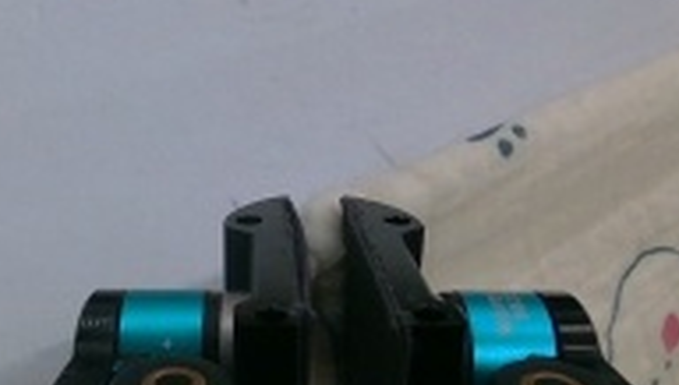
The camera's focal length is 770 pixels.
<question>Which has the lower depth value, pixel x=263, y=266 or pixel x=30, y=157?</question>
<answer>pixel x=263, y=266</answer>
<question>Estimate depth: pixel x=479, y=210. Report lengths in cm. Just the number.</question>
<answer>14.4</answer>
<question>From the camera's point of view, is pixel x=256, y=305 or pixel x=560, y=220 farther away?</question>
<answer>pixel x=560, y=220</answer>
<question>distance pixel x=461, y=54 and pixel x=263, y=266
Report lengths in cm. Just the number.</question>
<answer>15.5</answer>
